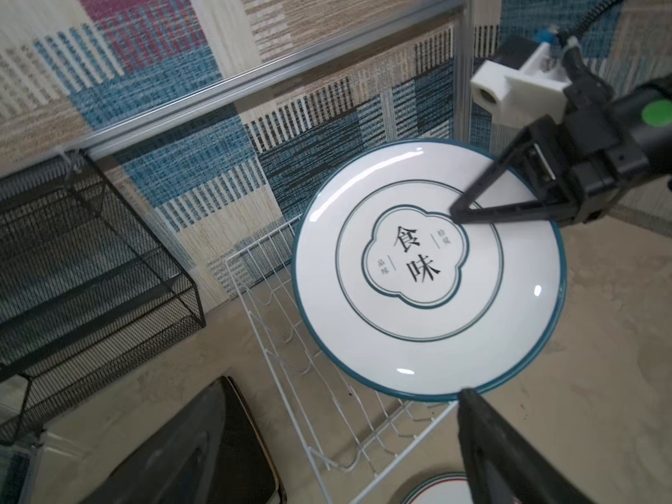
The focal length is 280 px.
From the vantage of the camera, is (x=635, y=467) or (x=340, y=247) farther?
(x=635, y=467)

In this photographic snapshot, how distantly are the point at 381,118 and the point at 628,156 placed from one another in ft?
1.941

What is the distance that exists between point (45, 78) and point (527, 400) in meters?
0.773

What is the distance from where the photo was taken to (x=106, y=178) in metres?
0.432

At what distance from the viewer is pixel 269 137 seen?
576 millimetres

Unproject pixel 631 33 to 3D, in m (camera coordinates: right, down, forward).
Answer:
(0.481, -0.330, 0.443)

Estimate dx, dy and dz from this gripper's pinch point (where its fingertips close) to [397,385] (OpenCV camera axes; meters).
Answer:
(0.041, 0.034, 0.093)

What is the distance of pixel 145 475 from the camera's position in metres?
0.062

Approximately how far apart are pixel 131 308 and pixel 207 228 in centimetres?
19.4

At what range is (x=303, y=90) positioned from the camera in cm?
56.5

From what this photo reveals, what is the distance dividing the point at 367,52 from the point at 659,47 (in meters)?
0.480

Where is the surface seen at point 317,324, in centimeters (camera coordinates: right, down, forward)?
(-1.4, 5.0, 21.3)

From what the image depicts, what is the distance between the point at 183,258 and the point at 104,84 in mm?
307

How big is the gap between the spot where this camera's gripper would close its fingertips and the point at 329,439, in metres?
0.378

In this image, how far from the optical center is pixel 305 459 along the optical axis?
0.404 m

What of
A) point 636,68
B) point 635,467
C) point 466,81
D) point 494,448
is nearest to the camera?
point 494,448

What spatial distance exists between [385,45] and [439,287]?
59.4 centimetres

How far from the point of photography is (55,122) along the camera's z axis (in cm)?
40.7

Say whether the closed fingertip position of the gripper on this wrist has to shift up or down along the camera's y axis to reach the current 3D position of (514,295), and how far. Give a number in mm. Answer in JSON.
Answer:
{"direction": "up", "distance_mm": 20}

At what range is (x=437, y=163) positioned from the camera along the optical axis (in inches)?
9.62

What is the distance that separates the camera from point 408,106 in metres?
0.705

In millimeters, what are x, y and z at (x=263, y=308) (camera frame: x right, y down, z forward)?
(-159, 114, 624)

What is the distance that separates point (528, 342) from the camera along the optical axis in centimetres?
18.0

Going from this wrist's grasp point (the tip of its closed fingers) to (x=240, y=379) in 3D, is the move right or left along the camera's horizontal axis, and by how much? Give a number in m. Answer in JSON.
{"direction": "left", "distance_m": 0.174}

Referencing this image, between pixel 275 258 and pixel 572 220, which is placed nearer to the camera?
pixel 572 220

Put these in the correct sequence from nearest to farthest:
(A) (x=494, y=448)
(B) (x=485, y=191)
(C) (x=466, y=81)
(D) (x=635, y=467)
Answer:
(A) (x=494, y=448) → (B) (x=485, y=191) → (D) (x=635, y=467) → (C) (x=466, y=81)

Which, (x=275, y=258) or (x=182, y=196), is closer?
(x=182, y=196)
